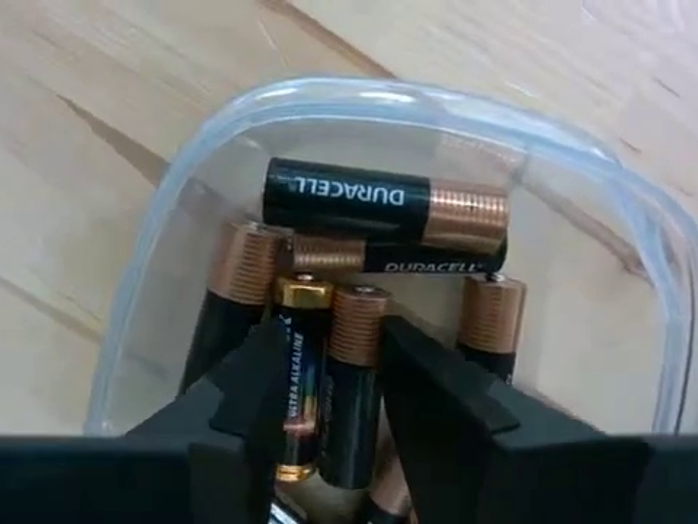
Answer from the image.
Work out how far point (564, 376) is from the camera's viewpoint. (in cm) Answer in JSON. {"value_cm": 12.1}
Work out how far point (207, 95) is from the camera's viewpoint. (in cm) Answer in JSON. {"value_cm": 9.7}
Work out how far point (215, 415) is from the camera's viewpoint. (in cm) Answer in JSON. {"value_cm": 6.1}
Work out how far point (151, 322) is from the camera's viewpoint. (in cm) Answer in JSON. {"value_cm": 10.5}
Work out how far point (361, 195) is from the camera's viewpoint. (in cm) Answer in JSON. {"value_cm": 9.6}
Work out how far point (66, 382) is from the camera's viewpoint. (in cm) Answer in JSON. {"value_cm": 10.2}
